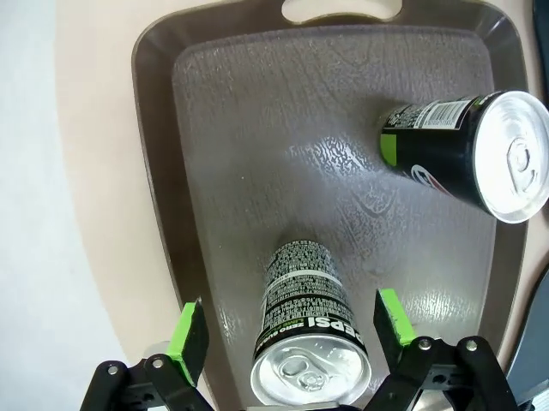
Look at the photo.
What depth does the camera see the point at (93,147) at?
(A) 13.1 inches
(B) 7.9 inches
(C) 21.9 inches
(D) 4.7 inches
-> B
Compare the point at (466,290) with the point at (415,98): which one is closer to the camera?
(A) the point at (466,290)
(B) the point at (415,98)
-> B
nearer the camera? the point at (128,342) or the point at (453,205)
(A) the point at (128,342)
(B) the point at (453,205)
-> B
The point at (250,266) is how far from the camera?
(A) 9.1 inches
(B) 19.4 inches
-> A
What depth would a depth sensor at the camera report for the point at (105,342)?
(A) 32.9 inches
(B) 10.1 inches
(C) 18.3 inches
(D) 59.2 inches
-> B
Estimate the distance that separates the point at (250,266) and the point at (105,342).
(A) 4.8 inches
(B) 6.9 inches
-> B
